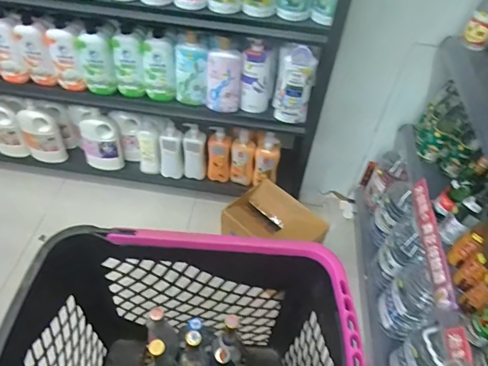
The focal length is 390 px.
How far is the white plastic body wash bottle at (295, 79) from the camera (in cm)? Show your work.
Opposite edges: (302, 44), (287, 123)
Real span ≈ 25.9 cm
Apparent span = √((302 - 287)² + (123 - 44)²) = 80 px
Depth = focal length · real span / apparent span = 390 · 25.9 / 80 = 126.3 cm
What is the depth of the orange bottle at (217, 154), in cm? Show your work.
Opposite edges: (220, 127), (217, 181)
Real span ≈ 21.8 cm
Apparent span = √((220 - 217)² + (181 - 127)²) = 54 px
Depth = focal length · real span / apparent span = 390 · 21.8 / 54 = 157.4 cm
